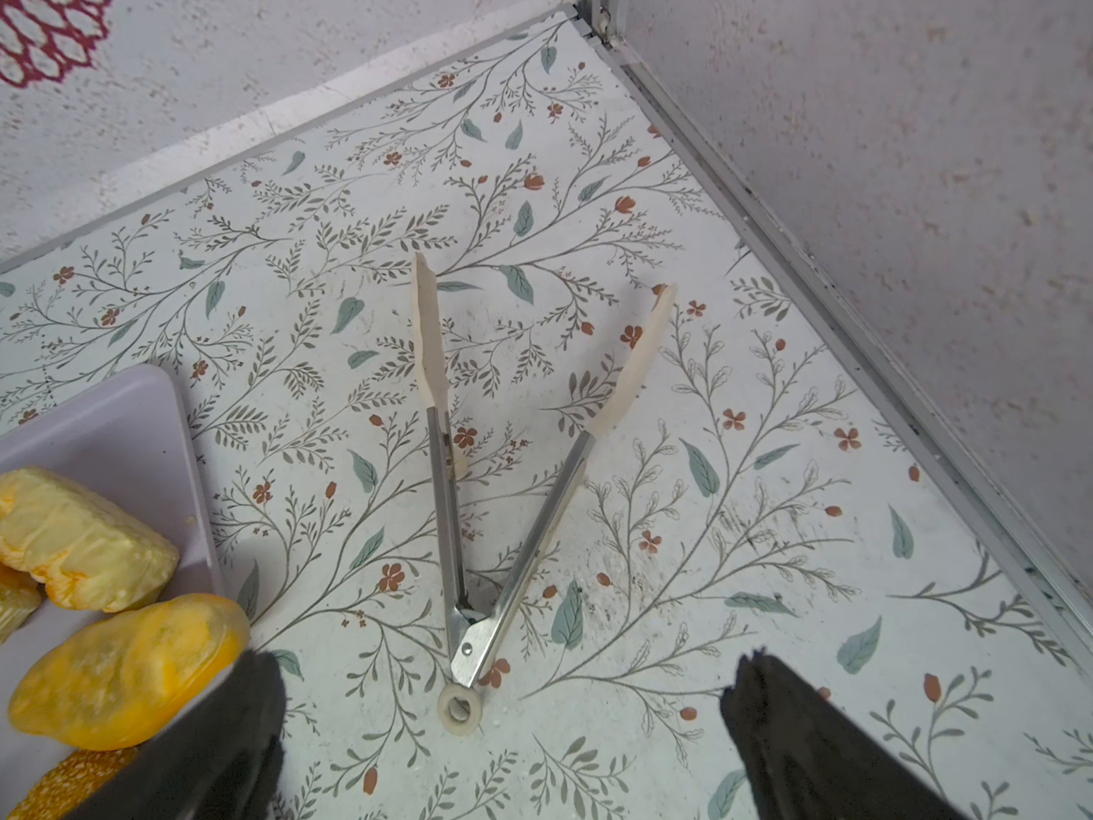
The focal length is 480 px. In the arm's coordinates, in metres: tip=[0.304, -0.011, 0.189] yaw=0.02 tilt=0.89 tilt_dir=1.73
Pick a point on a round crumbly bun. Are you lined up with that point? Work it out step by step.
Round crumbly bun: at (86, 770)
Spot straight below the gripper: (569, 652)
Offset right in the picture ≈ -0.241 m
Offset up in the picture ≈ -0.049 m
Picture right, in the arm's axes = (cos(yaw), sin(yaw)) = (cos(0.02), sin(0.02)) = (1.000, 0.020)
Picture up, in the arm's axes = (-sin(yaw), cos(yaw)) = (-0.020, 1.000)
Move = offset right × picture right + offset up × picture up = -0.241 × (1.000, 0.020) + (-0.049) × (-0.020, 1.000) = (-0.240, -0.054) m
Target = tip + move = (0.304, -0.011) + (-0.240, -0.054) = (0.064, -0.065) m
Distance to move = √((-0.240)² + (-0.054)²) = 0.246 m
Lined up (within 0.02 m)? 0.246 ≥ 0.02, so no
